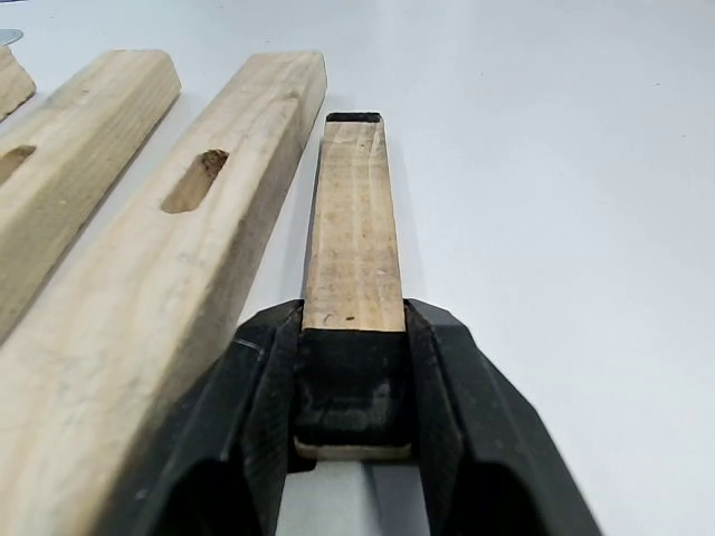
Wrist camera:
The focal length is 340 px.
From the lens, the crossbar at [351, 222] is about 11.2 centimetres away.
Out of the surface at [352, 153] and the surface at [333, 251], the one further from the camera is the surface at [352, 153].
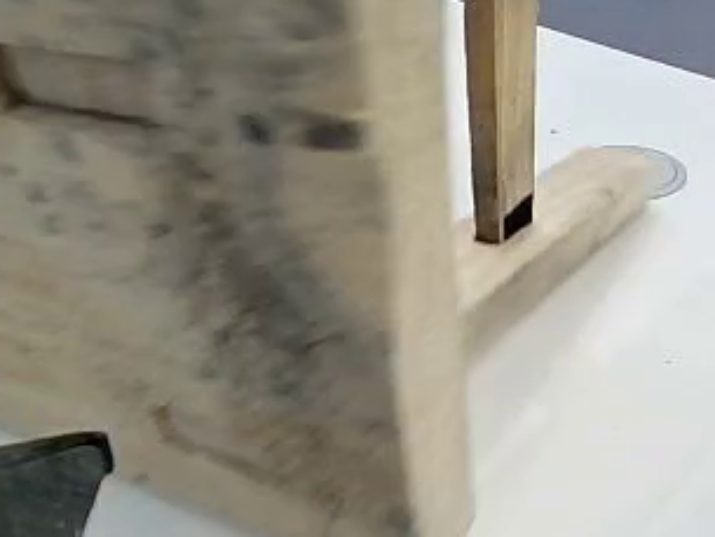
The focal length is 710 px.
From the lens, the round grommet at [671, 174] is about 33.9 centimetres away.
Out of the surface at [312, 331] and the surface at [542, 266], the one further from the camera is the surface at [542, 266].
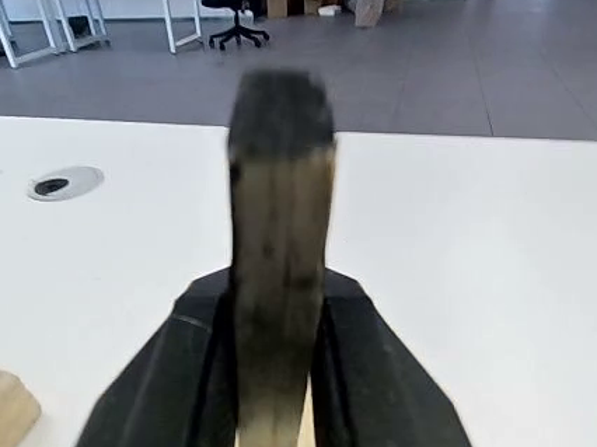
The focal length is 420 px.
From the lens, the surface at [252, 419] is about 7.7 centimetres away.
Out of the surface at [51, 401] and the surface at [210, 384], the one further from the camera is the surface at [51, 401].
